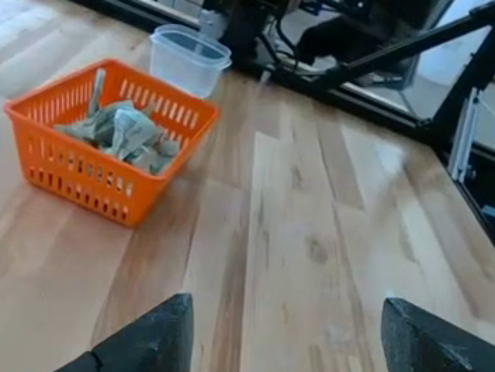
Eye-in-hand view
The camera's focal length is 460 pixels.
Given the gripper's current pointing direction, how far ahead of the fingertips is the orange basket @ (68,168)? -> 20.5 cm
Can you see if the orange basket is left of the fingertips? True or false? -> True
